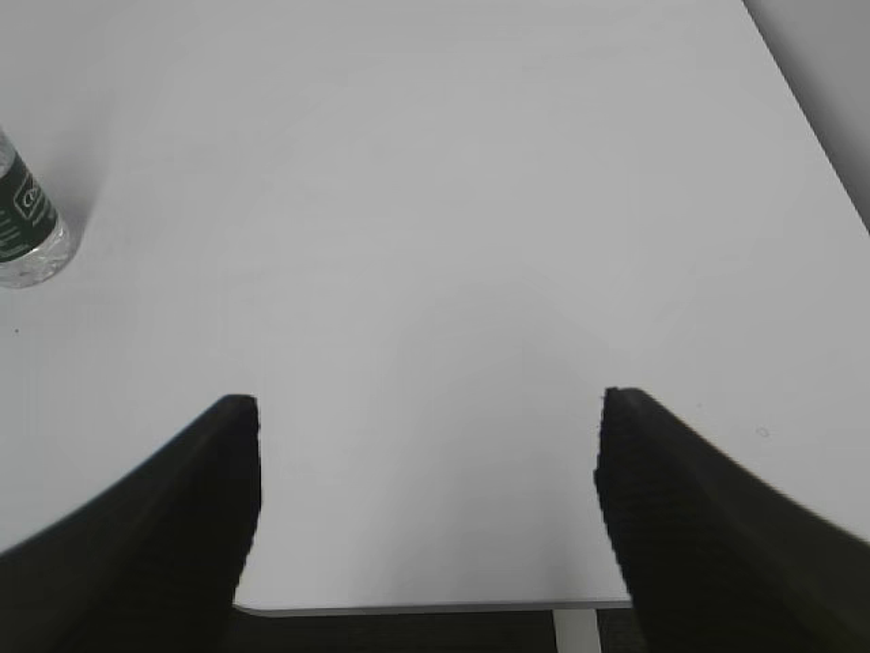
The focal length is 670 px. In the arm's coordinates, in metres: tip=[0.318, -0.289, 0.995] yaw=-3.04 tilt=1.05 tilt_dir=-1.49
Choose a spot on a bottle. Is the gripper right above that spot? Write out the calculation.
Bottle: pixel (37, 248)
Going straight down, the gripper lands at: (405, 647)
Error right in the image ≈ -0.218 m
Error up in the image ≈ 0.208 m
Image right, in the arm's axes = (cos(yaw), sin(yaw)) = (cos(-3.04), sin(-3.04)) = (-0.995, -0.101)
Image up, in the arm's axes = (-sin(yaw), cos(yaw)) = (0.101, -0.995)
Move = error right * image right + error up * image up = -0.218 * (-0.995, -0.101) + 0.208 * (0.101, -0.995) = (0.238, -0.185) m
Goal = tip + move = (0.318, -0.289) + (0.238, -0.185) = (0.556, -0.474) m
Length of the move = sqrt(0.238^2 + (-0.185)^2) = 0.301 m
Lined up (within 0.02 m)? 0.301 >= 0.02, so no
